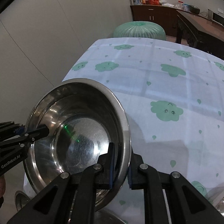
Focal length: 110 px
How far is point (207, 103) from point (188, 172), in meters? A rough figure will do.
0.16

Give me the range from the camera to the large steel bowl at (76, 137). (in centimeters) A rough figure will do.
17

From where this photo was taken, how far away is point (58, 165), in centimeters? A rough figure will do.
16

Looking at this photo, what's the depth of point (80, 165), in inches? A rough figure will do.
6

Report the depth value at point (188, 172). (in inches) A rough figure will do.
5

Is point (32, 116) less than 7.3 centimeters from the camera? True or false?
False

